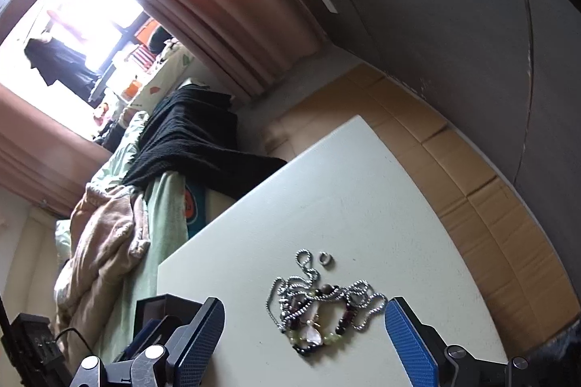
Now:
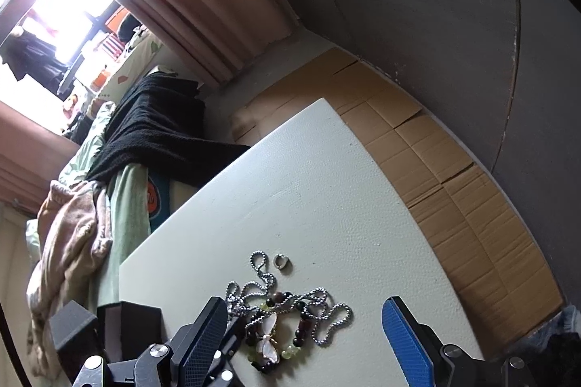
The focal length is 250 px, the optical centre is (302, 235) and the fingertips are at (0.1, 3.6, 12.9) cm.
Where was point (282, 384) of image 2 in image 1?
[321, 366]
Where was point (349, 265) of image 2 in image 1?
[387, 263]
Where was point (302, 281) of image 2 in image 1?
[344, 275]
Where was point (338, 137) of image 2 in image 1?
[374, 151]
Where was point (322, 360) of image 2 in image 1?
[360, 344]
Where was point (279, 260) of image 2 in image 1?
[322, 258]
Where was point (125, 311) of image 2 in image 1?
[170, 304]
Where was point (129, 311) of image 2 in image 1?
[173, 304]
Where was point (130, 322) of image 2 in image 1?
[174, 314]
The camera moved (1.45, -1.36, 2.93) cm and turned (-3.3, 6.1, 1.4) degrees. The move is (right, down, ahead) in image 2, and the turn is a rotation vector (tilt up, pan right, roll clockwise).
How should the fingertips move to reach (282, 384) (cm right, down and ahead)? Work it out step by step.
Match in image 1: (321, 366)
Lens distortion: too large to triangulate
Estimated depth ≈ 17.2 cm
Right of the camera ≈ -1.5 cm
Down from the camera ≈ 11.8 cm
Offset = (right, down, depth) − fingertips = (-1.5, 11.8, 17.2) − (0.1, 3.6, 12.9) = (-1.6, 8.2, 4.3) cm
If I closed now, would that point be between the fingertips? no
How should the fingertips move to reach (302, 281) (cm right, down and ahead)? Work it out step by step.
Match in image 1: (344, 275)
Lens distortion: small
Without the rotation = (344, 275) rotated by (3.3, -6.1, -1.4) degrees = (318, 259)
Disparity in y = 259 − 281 = -22 px
Pixels from centre = 259 − 235 = 24 px
Depth = (focal length × move down − pixels from centre × move ahead) ÷ disparity = (250 × (-1.36) − 24 × 2.93) ÷ (-22) = (-340 − 70.32) ÷ (-22) = -410.32 ÷ (-22) = 18.7 cm
Right of the camera = (x − centre x) × depth ÷ focal length = (302 − 302) × 18.7 ÷ 250 = 0.0 cm
Down from the camera = (y − centre y) × depth ÷ focal length = (281 − 235) × 18.7 ÷ 250 = 3.4 cm
Offset = (right, down, depth) − fingertips = (0.0, 3.4, 18.7) − (0.1, 3.6, 12.9) = (-0.1, -0.2, 5.8) cm
If I closed now, would that point be between the fingertips? no
